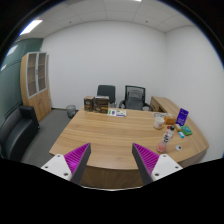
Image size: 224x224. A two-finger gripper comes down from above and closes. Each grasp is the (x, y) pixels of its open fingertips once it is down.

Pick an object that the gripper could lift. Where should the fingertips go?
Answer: [[166, 128], [175, 133]]

